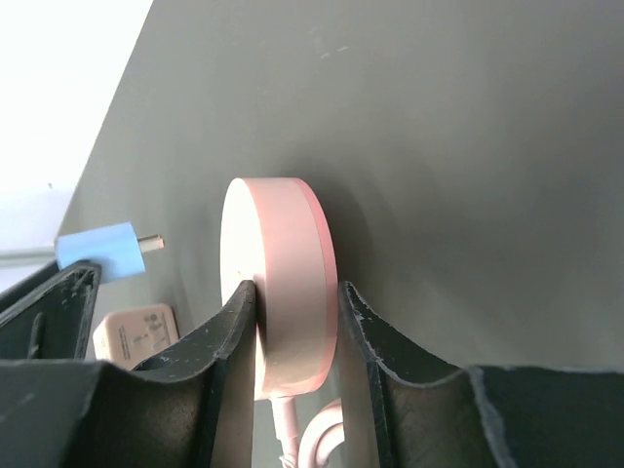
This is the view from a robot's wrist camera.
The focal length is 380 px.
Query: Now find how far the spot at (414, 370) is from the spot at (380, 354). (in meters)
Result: 0.011 m or so.
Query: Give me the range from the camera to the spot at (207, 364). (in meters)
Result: 0.072 m, roughly.
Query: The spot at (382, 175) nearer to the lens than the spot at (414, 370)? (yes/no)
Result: no
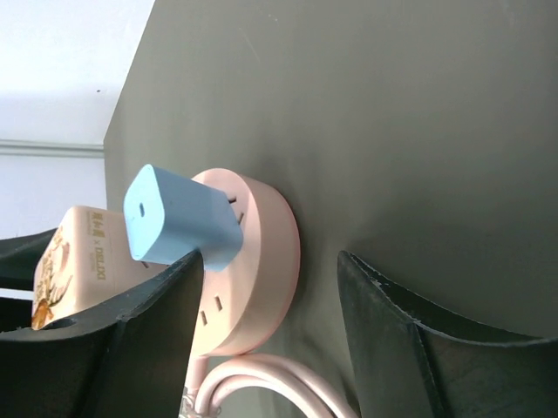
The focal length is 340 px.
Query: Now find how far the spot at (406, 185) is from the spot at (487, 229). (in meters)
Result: 0.033 m or so.
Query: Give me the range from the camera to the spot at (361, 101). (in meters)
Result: 0.145 m, roughly.
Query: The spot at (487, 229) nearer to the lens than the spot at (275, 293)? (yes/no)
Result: yes
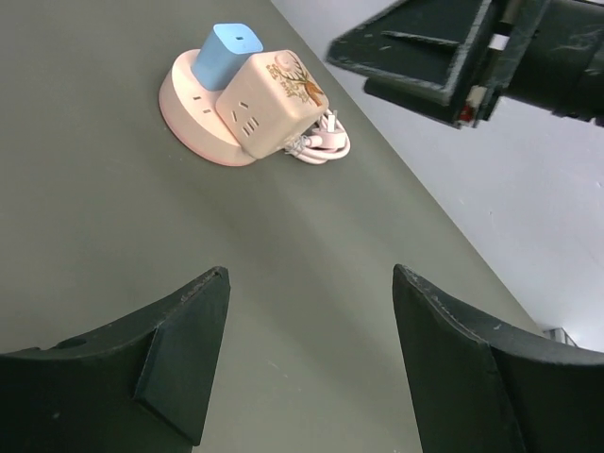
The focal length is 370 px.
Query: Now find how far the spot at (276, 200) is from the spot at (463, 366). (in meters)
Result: 0.262 m or so.
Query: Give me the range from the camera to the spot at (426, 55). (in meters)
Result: 0.193 m, roughly.
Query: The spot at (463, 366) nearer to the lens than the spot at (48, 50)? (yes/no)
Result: yes
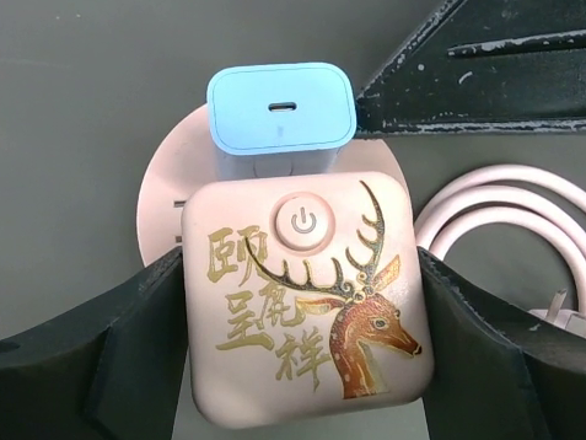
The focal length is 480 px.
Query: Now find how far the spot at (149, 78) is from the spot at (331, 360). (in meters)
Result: 0.155 m or so.
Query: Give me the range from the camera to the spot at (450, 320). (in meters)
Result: 0.103 m, roughly.
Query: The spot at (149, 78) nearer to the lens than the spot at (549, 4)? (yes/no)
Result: no
